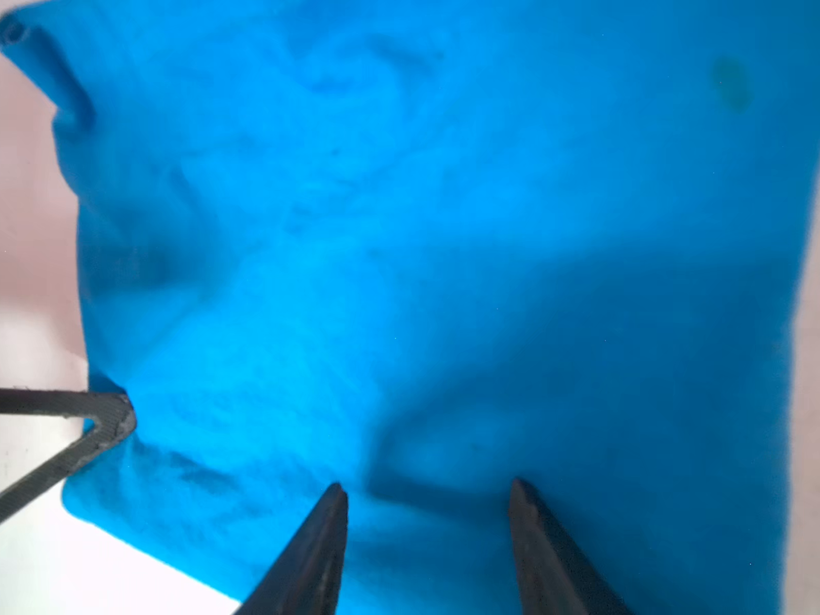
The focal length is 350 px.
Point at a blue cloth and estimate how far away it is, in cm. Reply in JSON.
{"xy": [483, 240], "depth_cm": 9.0}
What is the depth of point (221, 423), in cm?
12.5
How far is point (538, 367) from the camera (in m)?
0.09
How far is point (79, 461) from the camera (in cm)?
14.7
